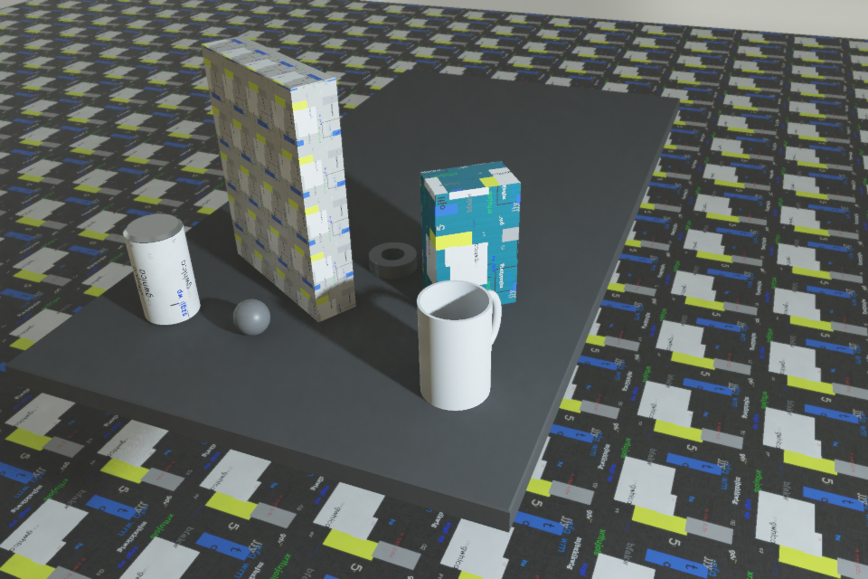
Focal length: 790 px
1. Check whether the width of the mug is under 10 centimeters. (Y/N)
Y
2. Check whether the width of the ball is under 2.1 centimeters. (Y/N)
N
3. Check whether the width of the can is under 3.7 centimeters. (Y/N)
N
4. Next: overall length of the can.
13.3 centimeters
